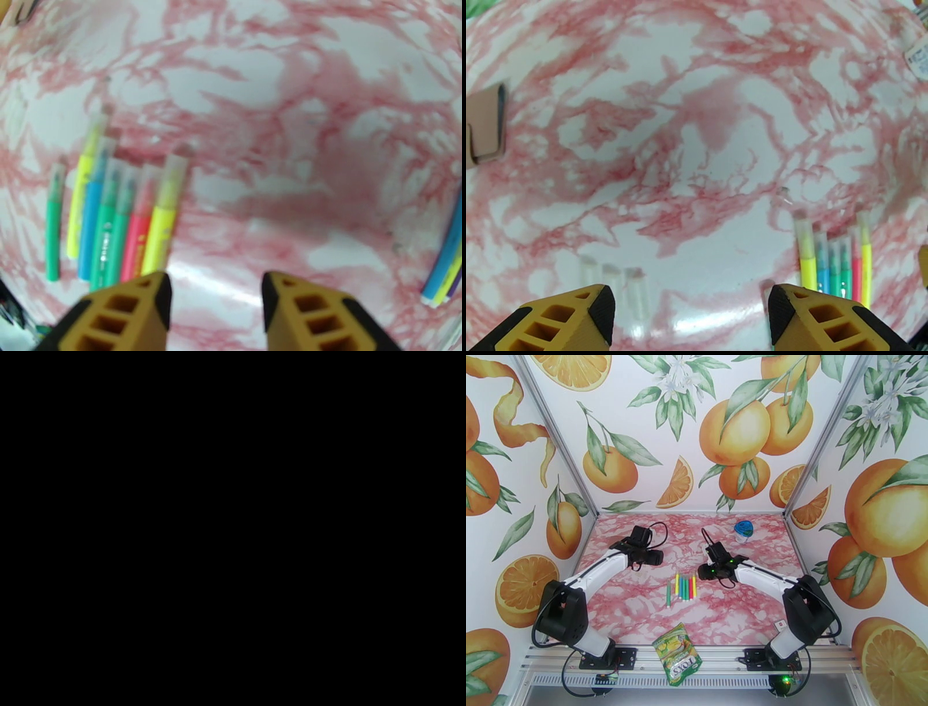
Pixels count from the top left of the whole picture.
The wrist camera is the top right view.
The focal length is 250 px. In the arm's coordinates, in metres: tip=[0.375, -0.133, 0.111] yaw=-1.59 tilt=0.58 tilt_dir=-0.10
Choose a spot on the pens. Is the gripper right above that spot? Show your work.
Pens: at (832, 260)
Where the gripper would land: (686, 250)
Error right in the image ≈ 0.138 m
Error up in the image ≈ -0.018 m
Image right, in the arm's axes = (cos(yaw), sin(yaw)) = (cos(-1.59), sin(-1.59)) = (-0.019, -1.000)
Image up, in the arm's axes = (-sin(yaw), cos(yaw)) = (1.000, -0.019)
Move = error right × image right + error up × image up = 0.138 × (-0.019, -1.000) + (-0.018) × (1.000, -0.019) = (-0.021, -0.138) m
Goal = tip + move = (0.375, -0.133) + (-0.021, -0.138) = (0.354, -0.271) m
Length of the move = √((-0.021)² + (-0.138)²) = 0.140 m
Lined up (within 0.02 m)? 0.140 ≥ 0.02, so no
